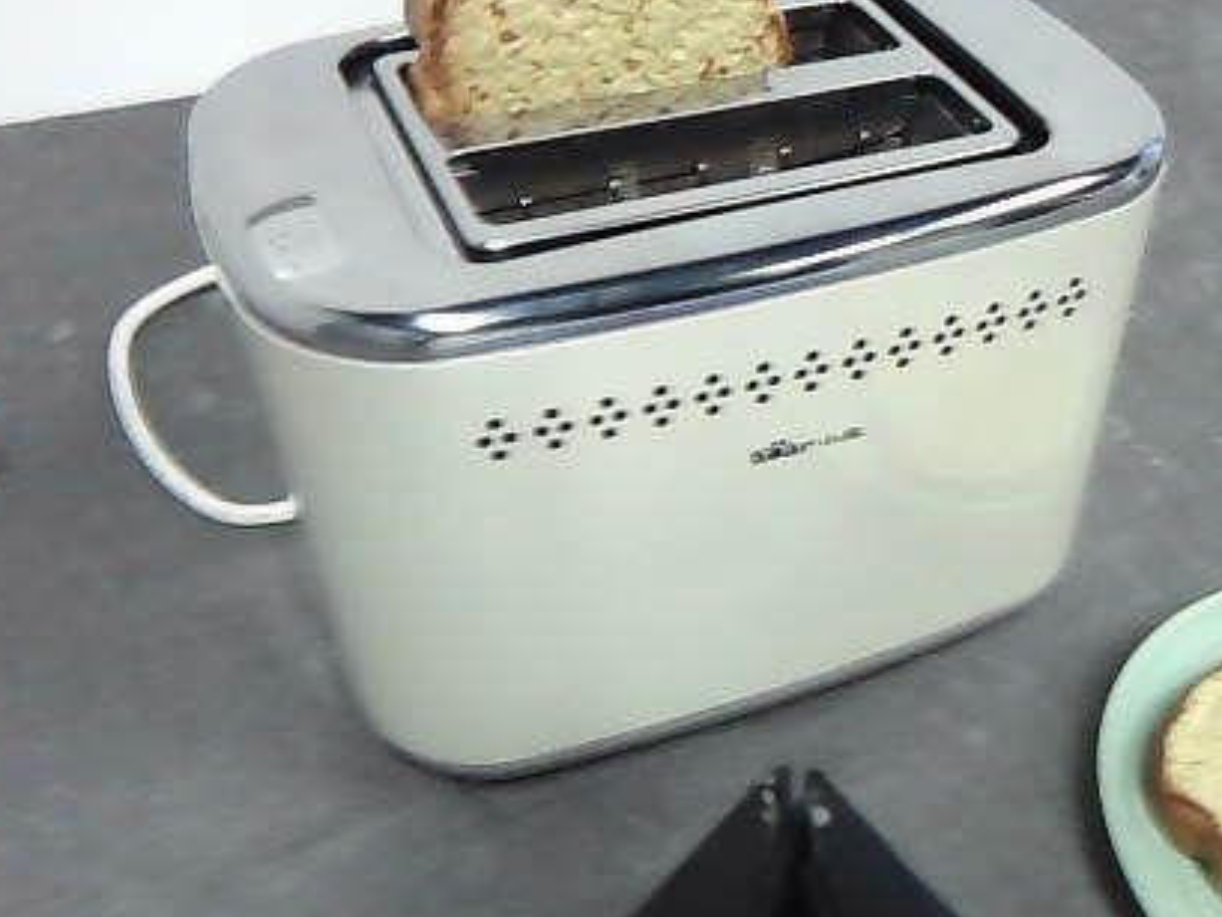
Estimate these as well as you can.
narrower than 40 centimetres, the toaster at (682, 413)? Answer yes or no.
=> yes
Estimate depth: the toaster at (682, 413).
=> 33.5 centimetres
